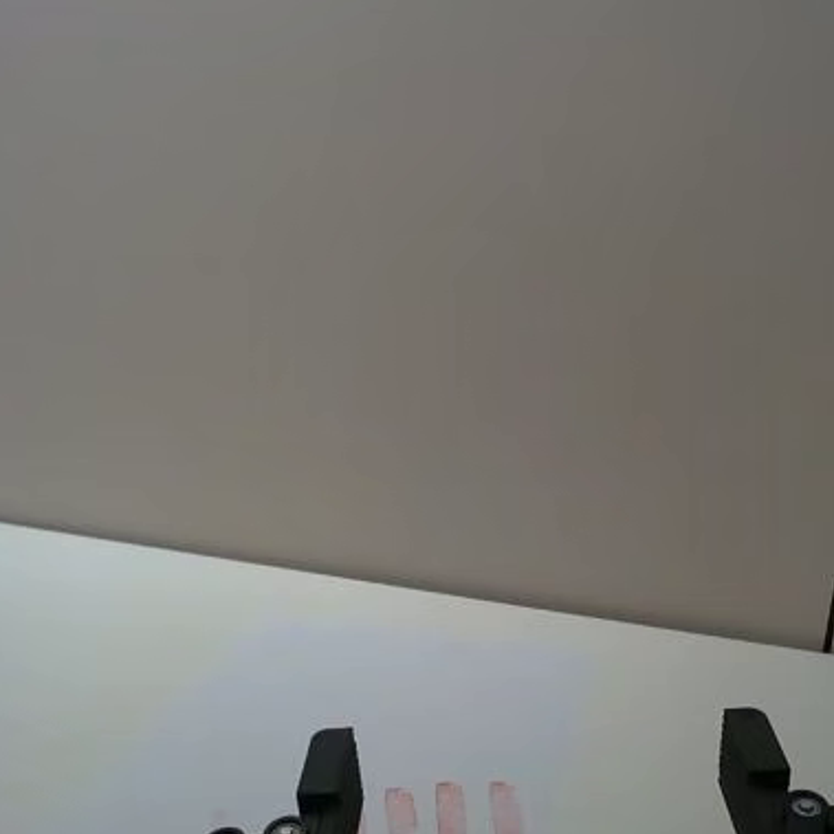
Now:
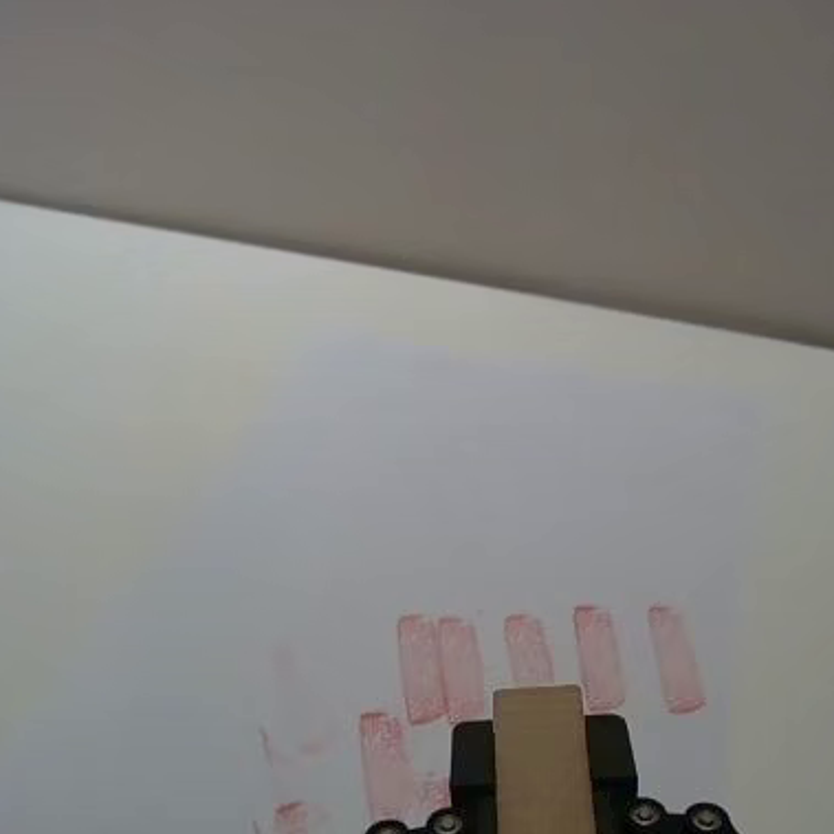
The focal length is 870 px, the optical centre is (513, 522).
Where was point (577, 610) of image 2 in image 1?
[438, 785]
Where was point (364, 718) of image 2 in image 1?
out of view
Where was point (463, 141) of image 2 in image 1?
[380, 485]
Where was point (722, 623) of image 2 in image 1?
[542, 792]
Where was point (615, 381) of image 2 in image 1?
[482, 644]
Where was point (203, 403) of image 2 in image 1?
[178, 656]
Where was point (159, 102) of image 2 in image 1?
[172, 458]
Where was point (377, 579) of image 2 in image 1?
[295, 766]
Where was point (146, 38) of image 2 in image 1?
[171, 419]
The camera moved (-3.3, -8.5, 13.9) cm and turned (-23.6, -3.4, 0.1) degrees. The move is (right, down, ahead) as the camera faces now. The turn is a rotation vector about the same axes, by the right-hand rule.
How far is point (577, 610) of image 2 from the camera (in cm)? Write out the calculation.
In image 1: (438, 785)
Lens distortion: small
With the camera's turn undone = (438, 785) rotated by (23.6, 3.4, -0.1) degrees = (492, 418)
Disparity in y = 418 - 610 = -192 px
Pixels from centre = 418 - 522 = -104 px
Depth = (focal length × move down - pixels from centre × move ahead) / disparity = (870 × (-8.5) - (-104) × 13.9) / (-192) = (-7395 - (-1445.6)) / (-192) = -5949.4 / (-192) = 31.0 cm
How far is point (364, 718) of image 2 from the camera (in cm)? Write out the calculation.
In image 1: out of view, so can't triangulate
Depth by eye ≈ 28.5 cm
